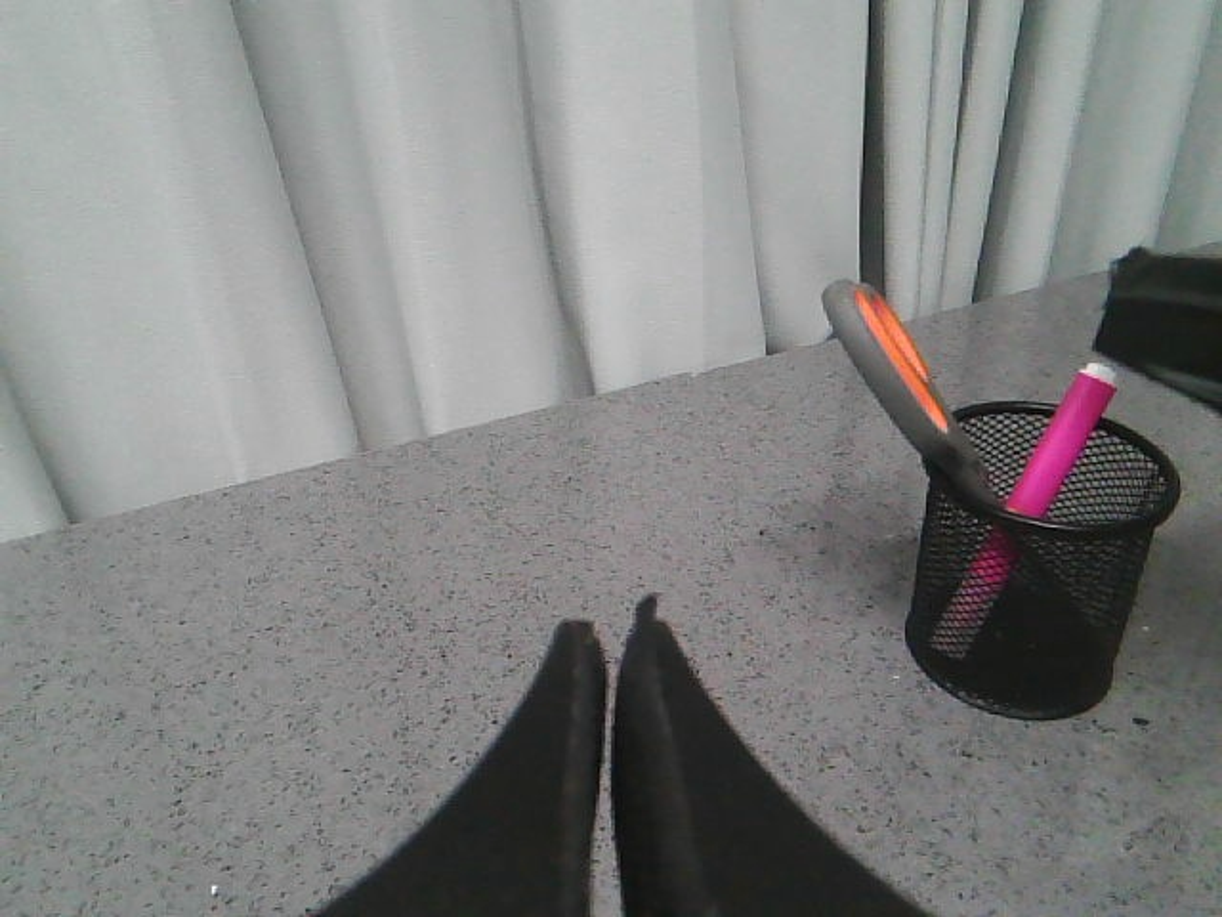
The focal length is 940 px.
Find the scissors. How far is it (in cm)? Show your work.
Location: (867, 325)
Opposite edges: (838, 282), (976, 495)
Span in the image = sqrt((976 - 838)^2 + (495 - 282)^2) = 254 px
Physical span ≈ 9.2 cm
Distance from the camera = focal length * physical span / span in the image = 940 * 9.2 / 254 = 34.0 cm
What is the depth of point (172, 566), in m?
0.480
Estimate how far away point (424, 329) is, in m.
0.546
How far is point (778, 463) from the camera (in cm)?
53.8
